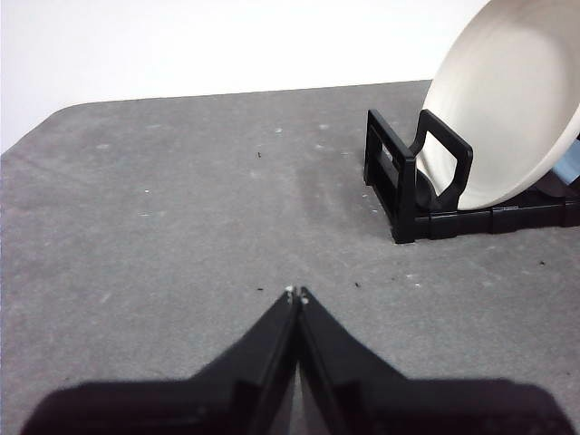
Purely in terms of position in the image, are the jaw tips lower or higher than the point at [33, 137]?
Lower

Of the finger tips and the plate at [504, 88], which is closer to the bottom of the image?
The finger tips

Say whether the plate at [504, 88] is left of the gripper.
No

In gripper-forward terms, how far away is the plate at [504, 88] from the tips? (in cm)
27.2 centimetres

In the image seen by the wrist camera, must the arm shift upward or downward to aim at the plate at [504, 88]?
Up

